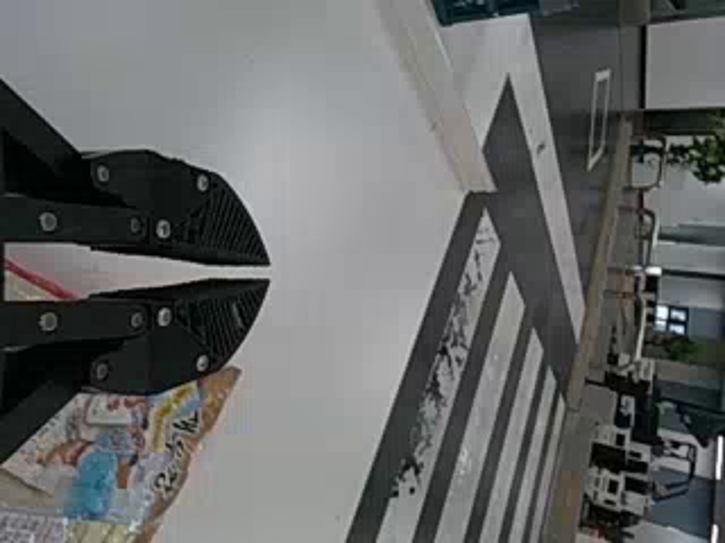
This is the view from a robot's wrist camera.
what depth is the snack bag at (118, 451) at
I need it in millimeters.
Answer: That's 266 millimeters.
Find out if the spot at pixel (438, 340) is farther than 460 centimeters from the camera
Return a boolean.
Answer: False
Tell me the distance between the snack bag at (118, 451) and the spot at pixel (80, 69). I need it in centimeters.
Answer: roughly 20.0 centimeters
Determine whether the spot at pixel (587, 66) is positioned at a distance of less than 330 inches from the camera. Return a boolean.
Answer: True
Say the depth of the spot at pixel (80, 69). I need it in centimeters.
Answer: 27.2 centimeters from the camera.
